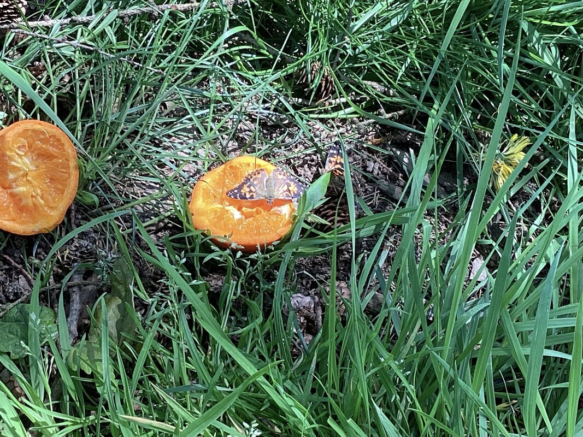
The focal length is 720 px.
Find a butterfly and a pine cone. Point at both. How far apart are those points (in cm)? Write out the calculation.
Butterfly: at (268, 186), depth ≈ 45.5 cm
Pine cone: at (320, 86), depth ≈ 53.8 cm
Gap across the image ≈ 8.7 cm
Depth gap = 53.8 − 45.5 = 8.3 cm
Total distance = √(gap across the image² + depth gap²) = √(8.7² + 8.3²) = 12.0 cm
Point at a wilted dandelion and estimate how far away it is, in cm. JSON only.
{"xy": [507, 160], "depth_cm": 48.7}
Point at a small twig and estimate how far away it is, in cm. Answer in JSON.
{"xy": [86, 48], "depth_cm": 47.8}
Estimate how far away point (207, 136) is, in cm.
50.2
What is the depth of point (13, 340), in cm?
41.1
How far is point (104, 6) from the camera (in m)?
0.51
